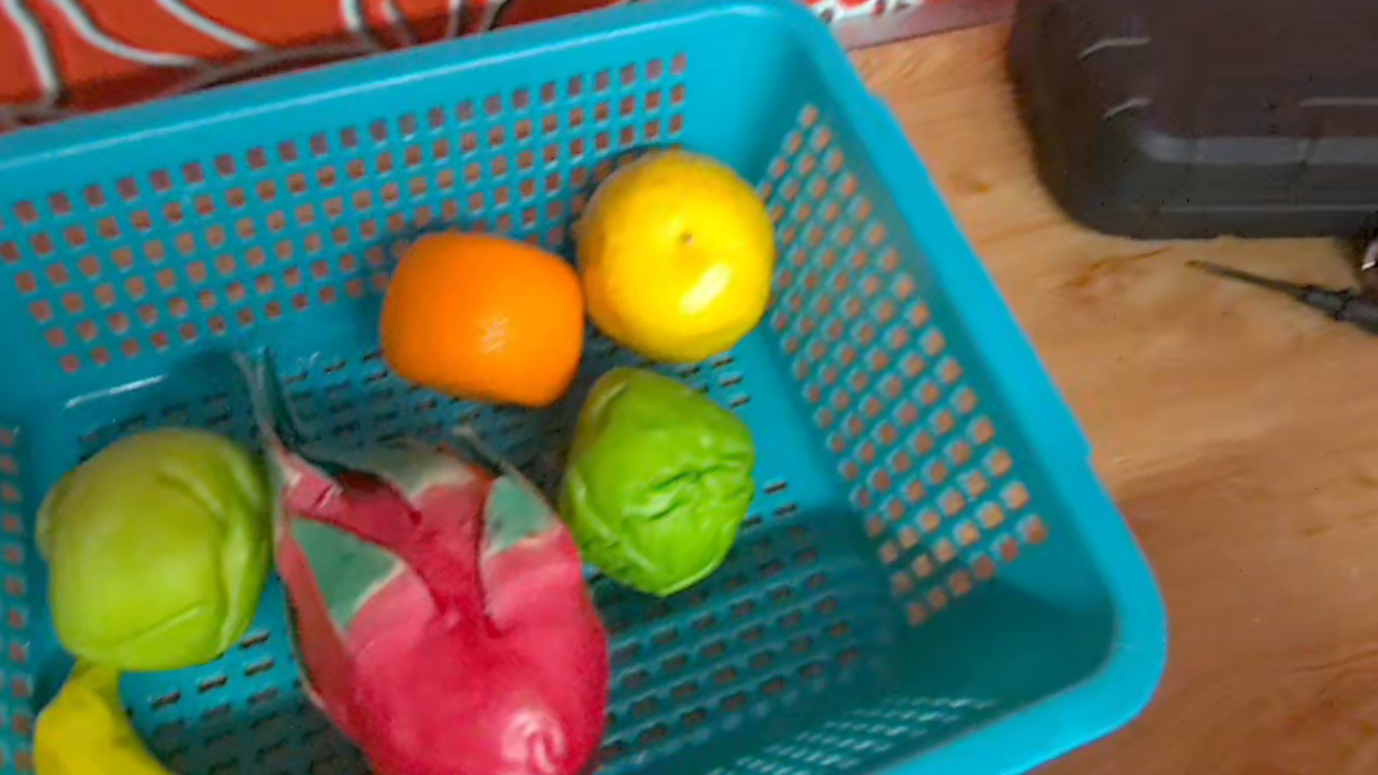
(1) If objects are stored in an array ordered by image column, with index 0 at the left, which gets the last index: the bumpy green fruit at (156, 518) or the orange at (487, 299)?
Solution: the orange
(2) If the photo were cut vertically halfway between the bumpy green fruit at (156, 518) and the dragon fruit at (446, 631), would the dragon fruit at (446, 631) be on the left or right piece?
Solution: right
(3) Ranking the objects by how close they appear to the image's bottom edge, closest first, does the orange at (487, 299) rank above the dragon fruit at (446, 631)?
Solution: no
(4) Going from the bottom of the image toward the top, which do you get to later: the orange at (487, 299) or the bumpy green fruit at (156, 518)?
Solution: the orange
